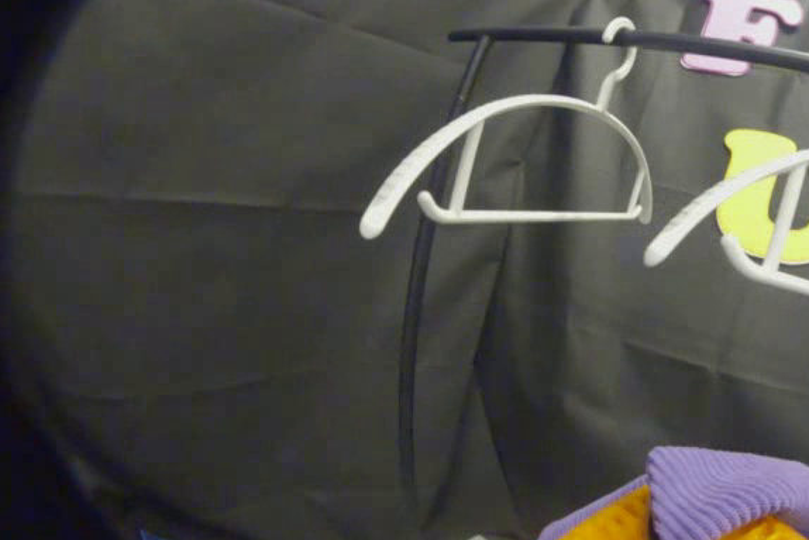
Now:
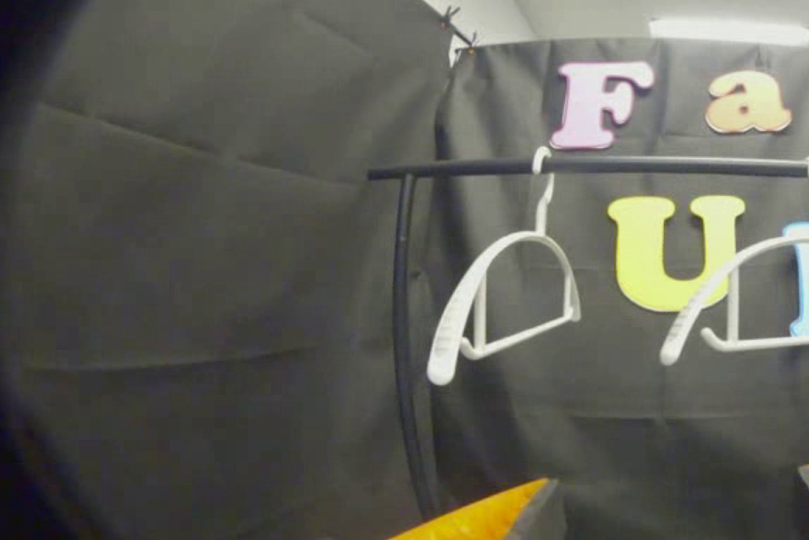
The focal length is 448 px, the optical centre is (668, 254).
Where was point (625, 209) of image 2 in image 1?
[742, 140]
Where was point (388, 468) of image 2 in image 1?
[420, 353]
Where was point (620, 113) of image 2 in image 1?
[766, 45]
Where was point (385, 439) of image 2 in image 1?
[427, 324]
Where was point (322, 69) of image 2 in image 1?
out of view
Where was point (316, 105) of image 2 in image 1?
out of view
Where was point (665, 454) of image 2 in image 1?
[704, 411]
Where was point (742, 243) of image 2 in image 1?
out of view
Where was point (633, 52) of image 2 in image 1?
out of view
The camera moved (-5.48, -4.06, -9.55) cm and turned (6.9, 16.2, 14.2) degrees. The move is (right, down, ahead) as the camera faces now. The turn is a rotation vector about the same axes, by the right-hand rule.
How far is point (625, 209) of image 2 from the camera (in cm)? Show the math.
Match in image 1: (742, 140)
Lens distortion: too large to triangulate
Estimated depth ≈ 109.3 cm
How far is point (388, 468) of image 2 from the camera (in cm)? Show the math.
Match in image 1: (420, 353)
Lens distortion: too large to triangulate
Estimated depth ≈ 74.1 cm
